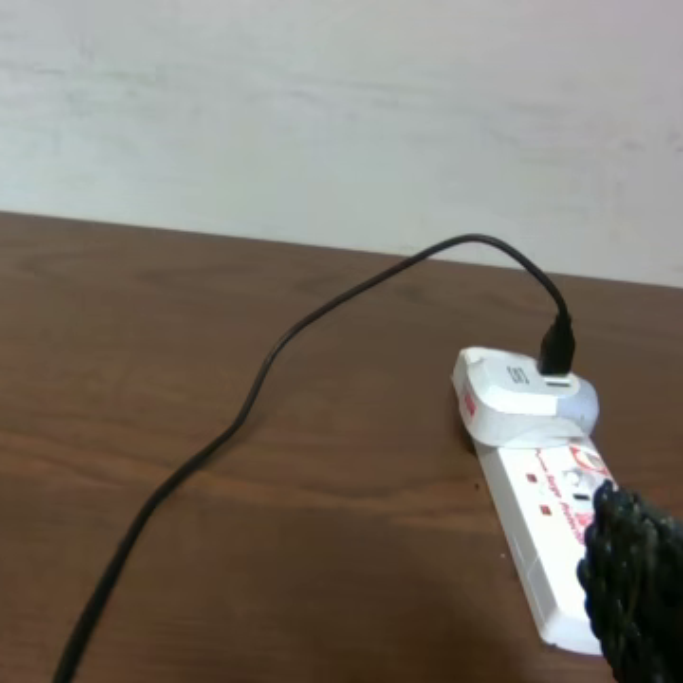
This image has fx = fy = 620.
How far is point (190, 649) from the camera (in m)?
0.25
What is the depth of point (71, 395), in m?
0.39
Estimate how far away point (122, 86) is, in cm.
55.2
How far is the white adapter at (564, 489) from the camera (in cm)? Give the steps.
Physical span ≈ 6.3 cm
Edge pixels: (498, 513), (607, 474)
Apparent span = √((607 - 498)² + (513 - 474)²) = 116 px
Depth = focal length · physical span / apparent span = 620 · 6.3 / 116 = 33.7 cm
